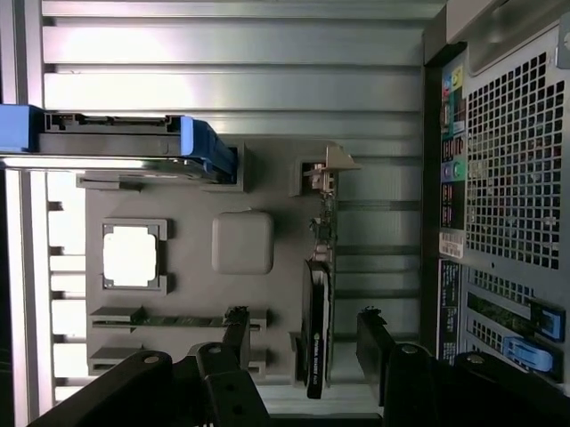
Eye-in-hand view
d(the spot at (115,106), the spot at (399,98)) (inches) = 9.8
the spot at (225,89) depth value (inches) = 12.0
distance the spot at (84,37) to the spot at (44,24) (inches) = 1.5
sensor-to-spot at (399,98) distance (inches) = 11.9
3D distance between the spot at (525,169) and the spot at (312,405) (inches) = 10.2
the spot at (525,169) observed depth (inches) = 7.7
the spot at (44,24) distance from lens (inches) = 11.9
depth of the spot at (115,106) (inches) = 12.0
